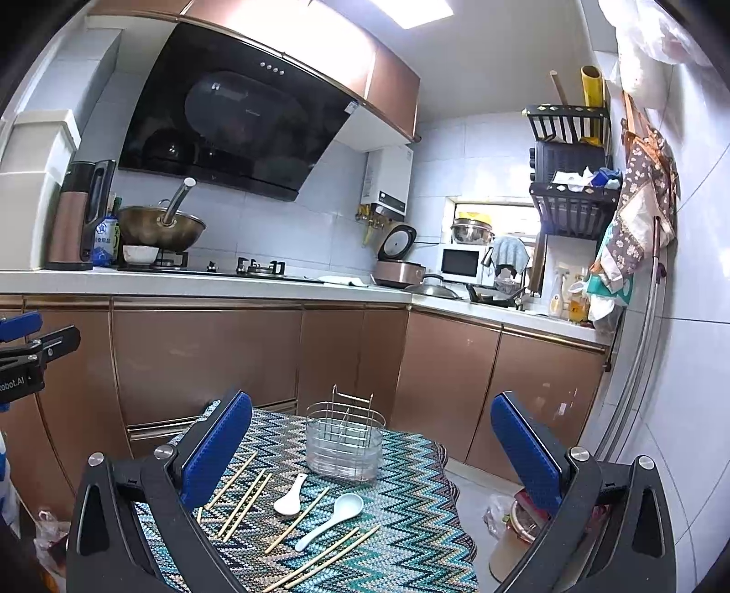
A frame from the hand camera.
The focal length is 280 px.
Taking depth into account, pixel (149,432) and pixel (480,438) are 47.6 inches apart.
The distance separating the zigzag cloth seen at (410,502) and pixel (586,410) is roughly 32.7 inches.
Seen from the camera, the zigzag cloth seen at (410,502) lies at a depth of 16.9 inches.
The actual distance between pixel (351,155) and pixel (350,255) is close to 25.6 inches.
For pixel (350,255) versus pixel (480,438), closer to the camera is pixel (480,438).
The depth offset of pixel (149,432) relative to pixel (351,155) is -41.9 inches.
